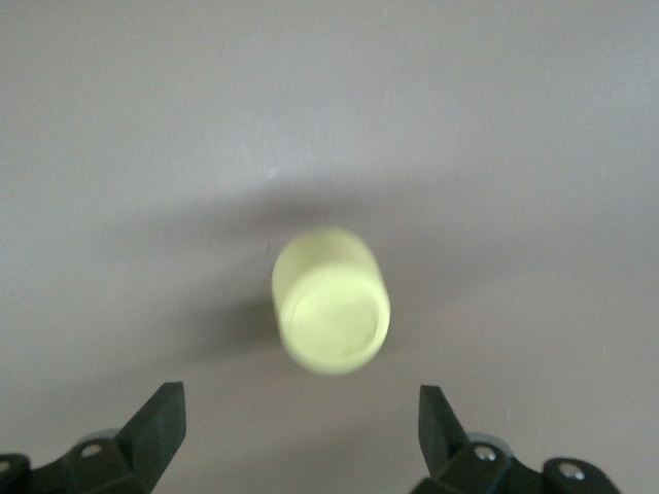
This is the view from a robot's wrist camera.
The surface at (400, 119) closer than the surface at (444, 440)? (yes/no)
No
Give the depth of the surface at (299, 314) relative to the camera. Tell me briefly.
I'd estimate 19.8 cm.
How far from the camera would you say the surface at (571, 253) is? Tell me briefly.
It's about 29.7 cm away.
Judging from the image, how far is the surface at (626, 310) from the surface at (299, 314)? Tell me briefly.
Around 26.9 cm.
